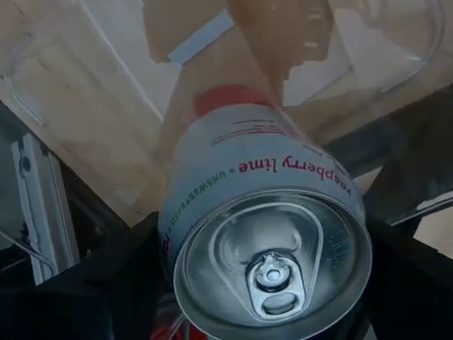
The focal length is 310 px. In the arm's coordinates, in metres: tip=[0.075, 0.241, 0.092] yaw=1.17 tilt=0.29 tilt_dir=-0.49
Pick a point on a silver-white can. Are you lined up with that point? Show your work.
Silver-white can: pixel (260, 227)
Going straight down, the gripper lands at: (255, 223)
Offset right in the image ≈ -0.001 m
Offset up in the image ≈ 0.020 m
Image right, in the arm's axes = (cos(yaw), sin(yaw)) = (cos(1.17), sin(1.17)) = (0.390, 0.921)
Image up, in the arm's axes = (-sin(yaw), cos(yaw)) = (-0.921, 0.390)
Move = offset right × image right + offset up × image up = -0.001 × (0.390, 0.921) + 0.020 × (-0.921, 0.390) = (-0.019, 0.007) m
Target = tip + move = (0.075, 0.241) + (-0.019, 0.007) = (0.056, 0.248) m
Length of the move = √((-0.019)² + 0.007²) = 0.02025 m
Lined up (within 0.02 m)? 0.02025 ≥ 0.02, so no
